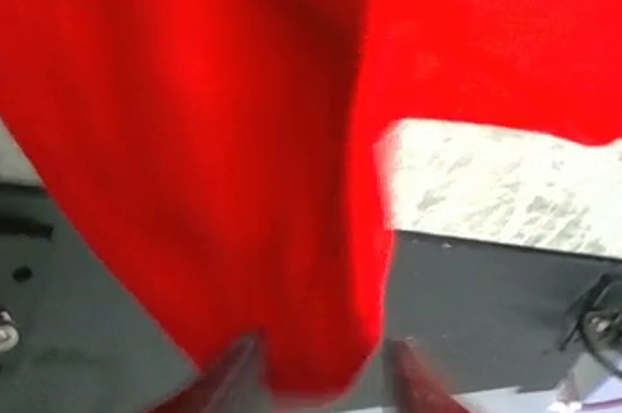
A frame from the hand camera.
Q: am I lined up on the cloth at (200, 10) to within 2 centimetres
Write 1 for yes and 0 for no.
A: 0
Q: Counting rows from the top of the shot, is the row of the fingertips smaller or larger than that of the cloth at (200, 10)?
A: larger
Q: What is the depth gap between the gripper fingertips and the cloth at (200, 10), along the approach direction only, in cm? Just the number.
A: 9.4
